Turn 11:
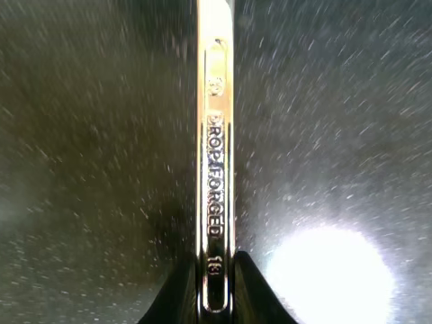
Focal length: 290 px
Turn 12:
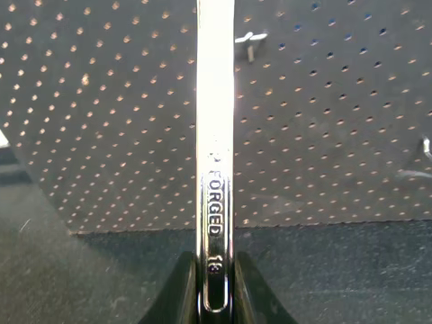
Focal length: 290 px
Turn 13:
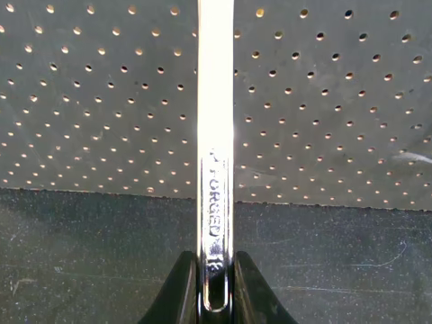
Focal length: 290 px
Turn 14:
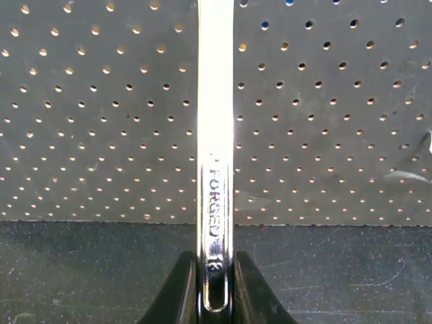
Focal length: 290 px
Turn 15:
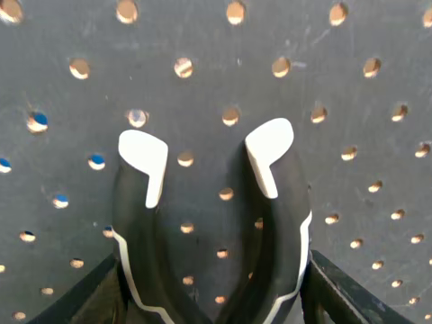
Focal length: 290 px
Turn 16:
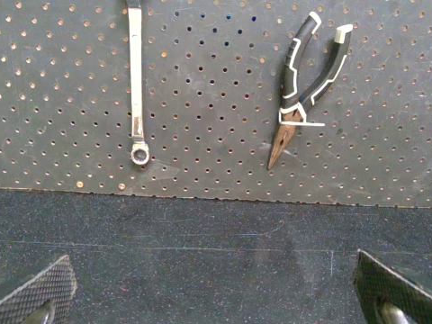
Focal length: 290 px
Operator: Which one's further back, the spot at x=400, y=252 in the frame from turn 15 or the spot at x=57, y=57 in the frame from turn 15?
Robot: spot at x=400, y=252 in the frame from turn 15
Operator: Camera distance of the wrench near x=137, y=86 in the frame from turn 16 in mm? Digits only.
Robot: 309
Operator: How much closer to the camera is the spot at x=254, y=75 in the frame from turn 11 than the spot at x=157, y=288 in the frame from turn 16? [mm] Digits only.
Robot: 105
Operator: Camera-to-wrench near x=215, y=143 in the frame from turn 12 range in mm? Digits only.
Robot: 85
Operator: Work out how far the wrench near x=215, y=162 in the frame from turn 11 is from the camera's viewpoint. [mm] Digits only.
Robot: 87
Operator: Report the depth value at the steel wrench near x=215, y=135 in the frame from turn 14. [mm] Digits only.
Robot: 85
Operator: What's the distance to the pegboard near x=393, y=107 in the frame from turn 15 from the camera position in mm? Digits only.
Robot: 89
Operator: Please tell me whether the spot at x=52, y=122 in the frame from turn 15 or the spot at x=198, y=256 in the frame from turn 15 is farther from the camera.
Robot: spot at x=198, y=256 in the frame from turn 15
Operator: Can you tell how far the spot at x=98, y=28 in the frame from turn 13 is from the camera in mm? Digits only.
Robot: 185
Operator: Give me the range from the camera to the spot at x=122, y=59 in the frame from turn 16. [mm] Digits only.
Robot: 303
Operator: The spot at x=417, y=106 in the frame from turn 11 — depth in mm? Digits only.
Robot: 155
